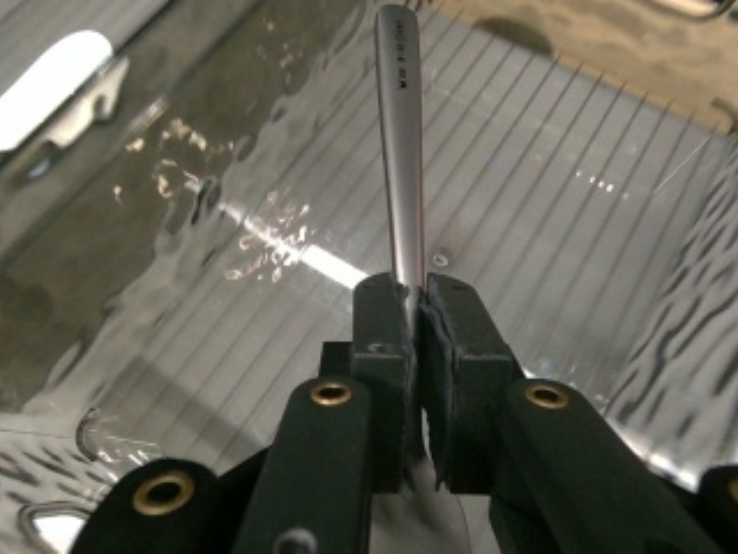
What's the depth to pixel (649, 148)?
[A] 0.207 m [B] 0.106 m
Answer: A
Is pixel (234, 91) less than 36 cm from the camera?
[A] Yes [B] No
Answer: A
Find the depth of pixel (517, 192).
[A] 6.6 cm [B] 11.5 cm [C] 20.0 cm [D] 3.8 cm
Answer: C
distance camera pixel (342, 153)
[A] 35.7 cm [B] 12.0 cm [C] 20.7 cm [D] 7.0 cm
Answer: C
